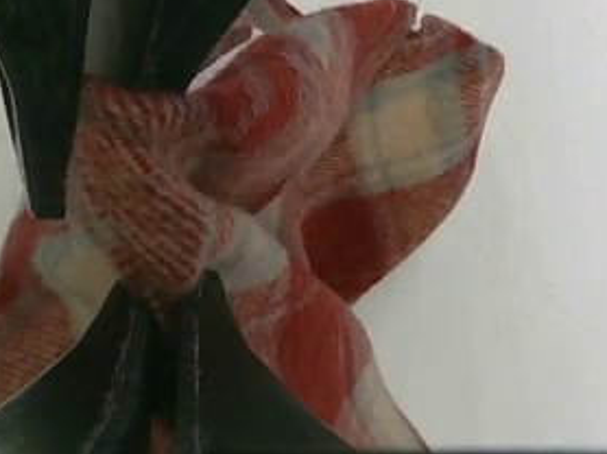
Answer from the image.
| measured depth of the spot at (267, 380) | 10 centimeters |
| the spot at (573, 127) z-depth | 40 centimeters |
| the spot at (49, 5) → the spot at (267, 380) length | 6 centimeters |
